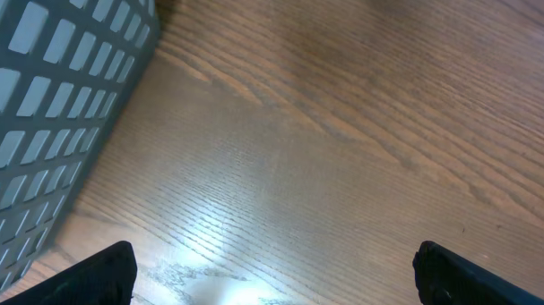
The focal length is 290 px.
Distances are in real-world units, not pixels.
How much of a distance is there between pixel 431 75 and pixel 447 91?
2.4 centimetres

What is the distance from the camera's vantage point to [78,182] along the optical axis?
11.75 inches

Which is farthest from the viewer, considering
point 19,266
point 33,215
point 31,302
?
point 19,266

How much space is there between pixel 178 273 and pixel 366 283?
8.25 inches

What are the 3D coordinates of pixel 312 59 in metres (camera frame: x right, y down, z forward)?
(0.043, -0.099, 0.311)

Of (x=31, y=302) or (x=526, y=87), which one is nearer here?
(x=31, y=302)

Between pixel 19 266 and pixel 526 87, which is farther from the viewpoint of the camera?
pixel 526 87

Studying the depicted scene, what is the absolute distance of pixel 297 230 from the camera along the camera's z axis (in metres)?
0.318

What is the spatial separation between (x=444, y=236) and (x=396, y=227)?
0.054 meters

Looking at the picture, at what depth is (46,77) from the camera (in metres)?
0.173

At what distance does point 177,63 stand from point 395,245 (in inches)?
12.18

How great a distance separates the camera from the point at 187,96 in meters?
0.315

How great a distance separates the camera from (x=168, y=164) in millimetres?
318

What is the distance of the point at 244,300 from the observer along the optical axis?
322mm

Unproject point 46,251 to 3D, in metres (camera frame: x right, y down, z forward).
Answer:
(-0.254, 0.112, 0.321)

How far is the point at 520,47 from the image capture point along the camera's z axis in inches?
12.02

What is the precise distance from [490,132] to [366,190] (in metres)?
0.147

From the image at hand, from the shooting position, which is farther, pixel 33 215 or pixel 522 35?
pixel 522 35

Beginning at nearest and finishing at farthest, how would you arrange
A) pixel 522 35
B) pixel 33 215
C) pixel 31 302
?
pixel 31 302
pixel 33 215
pixel 522 35

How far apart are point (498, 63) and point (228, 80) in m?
0.287

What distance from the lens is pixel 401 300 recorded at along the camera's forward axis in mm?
318

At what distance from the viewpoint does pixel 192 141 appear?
31.7cm

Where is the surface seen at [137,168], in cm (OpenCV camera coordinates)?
(-14.8, 1.8, 31.9)
